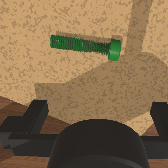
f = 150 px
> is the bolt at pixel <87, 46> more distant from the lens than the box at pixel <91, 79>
no
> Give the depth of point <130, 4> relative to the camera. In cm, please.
12.5 cm from the camera.
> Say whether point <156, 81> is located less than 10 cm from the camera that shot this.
no
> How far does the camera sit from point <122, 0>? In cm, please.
Its depth is about 12.4 cm.
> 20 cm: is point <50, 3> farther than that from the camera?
no
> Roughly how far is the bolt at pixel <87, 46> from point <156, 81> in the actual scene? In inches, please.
Around 3.2 in.
